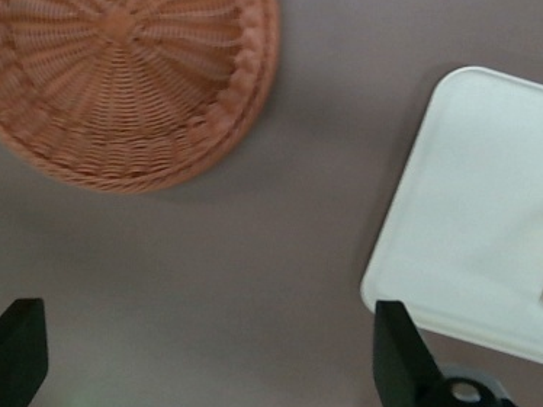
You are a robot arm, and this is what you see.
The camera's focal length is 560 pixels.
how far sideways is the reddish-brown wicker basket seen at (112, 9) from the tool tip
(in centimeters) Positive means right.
-11.7
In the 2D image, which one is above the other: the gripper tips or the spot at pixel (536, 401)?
The gripper tips
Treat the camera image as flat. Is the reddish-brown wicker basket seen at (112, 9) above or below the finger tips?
Above
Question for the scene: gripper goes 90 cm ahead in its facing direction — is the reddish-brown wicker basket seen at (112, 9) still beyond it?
No
